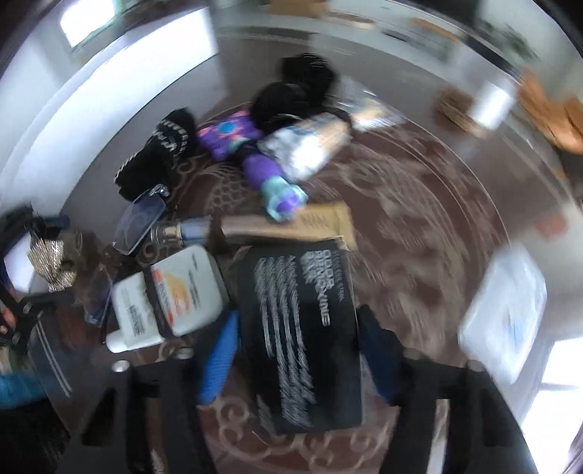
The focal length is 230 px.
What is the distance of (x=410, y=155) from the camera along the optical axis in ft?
0.60

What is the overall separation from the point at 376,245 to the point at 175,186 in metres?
0.17

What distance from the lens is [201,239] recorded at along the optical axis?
0.14 metres

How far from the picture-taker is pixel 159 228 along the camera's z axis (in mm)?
140

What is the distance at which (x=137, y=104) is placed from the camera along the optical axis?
22.8 cm

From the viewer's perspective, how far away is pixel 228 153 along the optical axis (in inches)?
6.66

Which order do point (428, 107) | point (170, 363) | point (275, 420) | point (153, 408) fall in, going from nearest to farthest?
point (170, 363) → point (275, 420) → point (153, 408) → point (428, 107)

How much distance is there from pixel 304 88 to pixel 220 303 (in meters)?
0.19

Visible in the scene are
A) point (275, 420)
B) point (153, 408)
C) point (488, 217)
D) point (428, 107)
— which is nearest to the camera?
point (275, 420)

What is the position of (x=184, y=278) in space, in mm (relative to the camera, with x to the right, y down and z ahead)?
(-69, 26, 135)

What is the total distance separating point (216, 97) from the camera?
23.1 cm

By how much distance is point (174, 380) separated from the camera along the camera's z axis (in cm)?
5.9

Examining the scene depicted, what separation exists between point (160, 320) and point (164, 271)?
33mm

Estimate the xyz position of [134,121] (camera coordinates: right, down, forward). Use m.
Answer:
(-0.219, -0.164, 0.236)

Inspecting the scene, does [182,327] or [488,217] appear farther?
[488,217]

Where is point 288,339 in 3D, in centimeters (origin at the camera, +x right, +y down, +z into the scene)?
(-0.2, 4.9, 10.3)

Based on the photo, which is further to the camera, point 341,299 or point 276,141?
point 276,141

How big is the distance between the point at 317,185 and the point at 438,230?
103 mm

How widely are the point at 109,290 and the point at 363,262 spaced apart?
0.19 m

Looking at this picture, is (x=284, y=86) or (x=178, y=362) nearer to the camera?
(x=178, y=362)

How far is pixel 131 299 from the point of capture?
0.424 ft

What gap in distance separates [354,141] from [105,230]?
0.833ft

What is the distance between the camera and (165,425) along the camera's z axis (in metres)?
0.04
